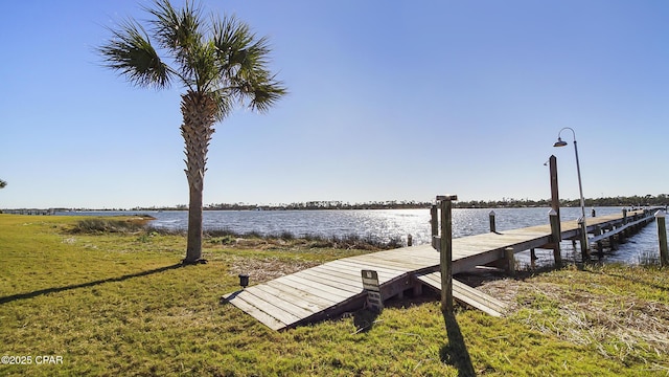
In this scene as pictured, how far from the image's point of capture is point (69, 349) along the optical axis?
4.02 m

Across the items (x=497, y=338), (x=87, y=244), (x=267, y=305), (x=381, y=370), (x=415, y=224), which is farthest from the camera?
(x=415, y=224)

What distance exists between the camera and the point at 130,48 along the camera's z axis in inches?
328

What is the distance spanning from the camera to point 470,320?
15.9ft

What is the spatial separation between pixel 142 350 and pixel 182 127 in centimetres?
743

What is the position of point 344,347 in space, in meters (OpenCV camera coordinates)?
(0.13, 2.11, 4.07)

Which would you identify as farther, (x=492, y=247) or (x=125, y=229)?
(x=125, y=229)

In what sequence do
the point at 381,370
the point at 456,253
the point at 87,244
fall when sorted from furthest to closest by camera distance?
the point at 87,244 → the point at 456,253 → the point at 381,370

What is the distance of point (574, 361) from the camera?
3.58 m

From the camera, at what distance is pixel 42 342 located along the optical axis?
4168 mm

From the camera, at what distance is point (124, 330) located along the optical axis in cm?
461

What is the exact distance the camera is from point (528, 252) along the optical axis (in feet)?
55.8

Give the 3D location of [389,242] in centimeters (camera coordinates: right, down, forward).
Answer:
(348, 342, 1942)

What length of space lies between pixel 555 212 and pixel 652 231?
27292 mm

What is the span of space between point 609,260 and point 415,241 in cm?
1155

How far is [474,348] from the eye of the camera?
13.1 ft

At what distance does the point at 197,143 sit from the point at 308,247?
934cm

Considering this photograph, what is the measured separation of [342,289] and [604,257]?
59.3ft

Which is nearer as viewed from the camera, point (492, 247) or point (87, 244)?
point (492, 247)

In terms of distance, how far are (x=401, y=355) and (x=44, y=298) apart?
6910 mm

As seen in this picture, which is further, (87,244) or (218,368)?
(87,244)

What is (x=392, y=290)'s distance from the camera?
6305mm

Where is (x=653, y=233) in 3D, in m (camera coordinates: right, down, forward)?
(28.55, 3.97, 27.34)
